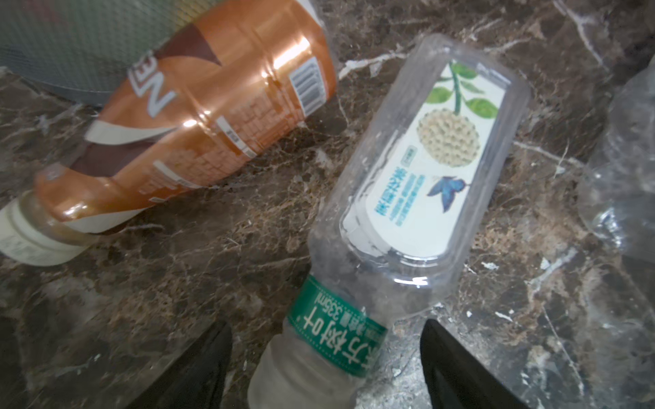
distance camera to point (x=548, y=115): 0.163 m
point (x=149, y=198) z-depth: 0.105 m
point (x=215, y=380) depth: 0.080 m
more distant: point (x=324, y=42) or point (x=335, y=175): Point (x=335, y=175)
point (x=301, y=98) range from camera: 0.104 m
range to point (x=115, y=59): 0.108 m
